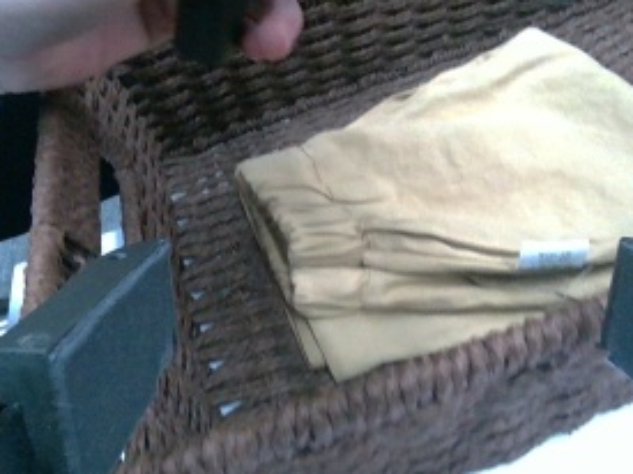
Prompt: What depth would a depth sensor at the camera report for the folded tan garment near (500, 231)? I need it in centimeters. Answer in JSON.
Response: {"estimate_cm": 23.4}

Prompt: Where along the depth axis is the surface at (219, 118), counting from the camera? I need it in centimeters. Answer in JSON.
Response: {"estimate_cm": 34.3}

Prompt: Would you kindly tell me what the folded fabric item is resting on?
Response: The folded fabric item is resting on a brown woven wicker surface.

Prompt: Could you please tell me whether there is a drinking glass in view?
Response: No, there is no drinking glass in view.

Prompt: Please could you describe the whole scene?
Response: A folded tan garment with a gathered edge and a small white label lies on brown woven wicker. Dark gripper jaws show at the left and right edges, and part of a hand beside a dark object is visible at the upper left. A bright white area shows at the lower right.

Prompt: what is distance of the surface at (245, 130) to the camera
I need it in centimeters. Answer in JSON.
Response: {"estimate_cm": 35.1}

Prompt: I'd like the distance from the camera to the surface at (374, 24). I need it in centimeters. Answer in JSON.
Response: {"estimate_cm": 32.3}

